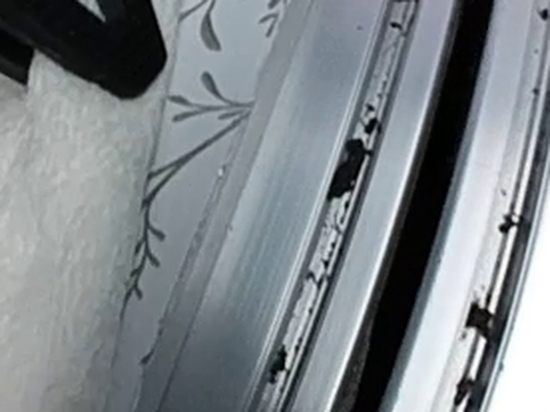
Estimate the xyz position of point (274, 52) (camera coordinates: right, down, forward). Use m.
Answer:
(0.000, -0.036, 0.156)

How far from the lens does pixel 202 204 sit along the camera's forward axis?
0.148m

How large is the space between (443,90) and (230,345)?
7.4 centimetres

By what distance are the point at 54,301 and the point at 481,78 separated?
0.339 ft

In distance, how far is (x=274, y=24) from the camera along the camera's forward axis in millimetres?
158

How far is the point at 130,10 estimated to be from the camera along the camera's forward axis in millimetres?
134

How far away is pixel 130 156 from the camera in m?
0.137

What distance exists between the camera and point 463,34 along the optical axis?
156 millimetres

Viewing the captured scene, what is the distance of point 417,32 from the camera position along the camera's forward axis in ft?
0.504

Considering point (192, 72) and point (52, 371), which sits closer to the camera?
point (52, 371)

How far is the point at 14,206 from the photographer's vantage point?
13.1 centimetres

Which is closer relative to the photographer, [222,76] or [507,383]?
[507,383]

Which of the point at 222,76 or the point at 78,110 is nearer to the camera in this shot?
the point at 78,110

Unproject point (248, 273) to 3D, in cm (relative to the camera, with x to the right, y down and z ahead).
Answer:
(-0.6, 1.4, 14.3)

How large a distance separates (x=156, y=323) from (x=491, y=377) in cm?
7.0

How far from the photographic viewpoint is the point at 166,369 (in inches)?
5.45

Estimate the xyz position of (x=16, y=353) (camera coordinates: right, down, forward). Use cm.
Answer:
(-5.0, 3.0, 12.5)

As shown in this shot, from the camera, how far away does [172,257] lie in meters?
0.145

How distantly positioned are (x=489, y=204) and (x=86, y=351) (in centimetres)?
8.7

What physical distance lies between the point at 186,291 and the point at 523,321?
70 millimetres

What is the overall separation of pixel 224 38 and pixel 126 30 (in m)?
0.031
